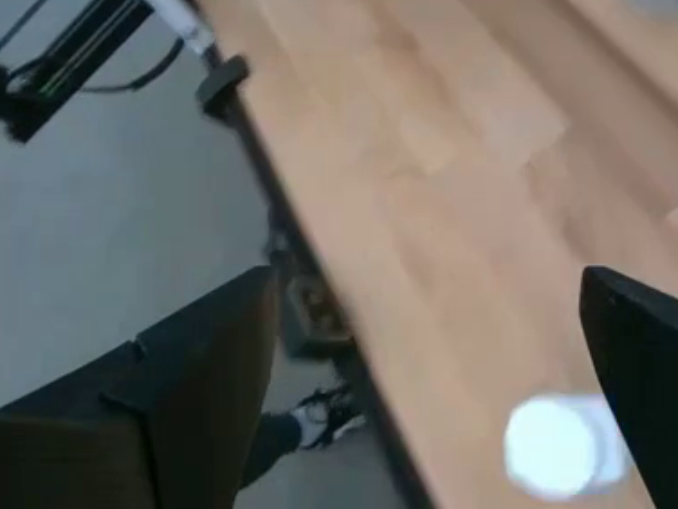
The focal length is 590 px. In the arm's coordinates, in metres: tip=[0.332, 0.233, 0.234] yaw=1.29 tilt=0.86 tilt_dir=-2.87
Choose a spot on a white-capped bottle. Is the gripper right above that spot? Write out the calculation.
White-capped bottle: at (567, 439)
Going straight down, the gripper lands at: (643, 361)
Offset right in the picture ~ -0.022 m
Offset up in the picture ~ -0.035 m
Picture right, in the arm's axes = (cos(yaw), sin(yaw)) = (cos(1.29), sin(1.29)) = (0.277, 0.961)
Picture up, in the arm's axes = (-sin(yaw), cos(yaw)) = (-0.961, 0.277)
Move = offset right * picture right + offset up * picture up = -0.022 * (0.277, 0.961) + (-0.035) * (-0.961, 0.277) = (0.028, -0.031) m
Goal = tip + move = (0.332, 0.233) + (0.028, -0.031) = (0.360, 0.202) m
Length of the move = sqrt(0.028**2 + (-0.031)**2) = 0.042 m
Lined up (within 0.02 m)? 0.042 >= 0.02, so no
